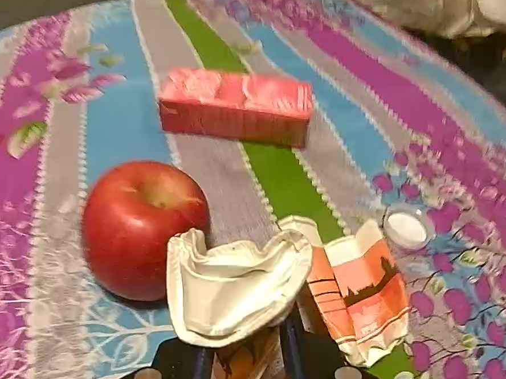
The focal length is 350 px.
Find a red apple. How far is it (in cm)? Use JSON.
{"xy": [143, 227], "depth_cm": 17.5}
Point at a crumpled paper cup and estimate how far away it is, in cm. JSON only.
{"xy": [240, 284], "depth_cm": 11.0}
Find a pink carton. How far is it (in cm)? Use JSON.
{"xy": [235, 111], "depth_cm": 28.3}
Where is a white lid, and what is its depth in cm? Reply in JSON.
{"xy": [405, 227], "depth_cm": 25.1}
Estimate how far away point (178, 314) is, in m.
0.100
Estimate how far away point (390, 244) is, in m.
0.240
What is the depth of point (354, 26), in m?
0.534
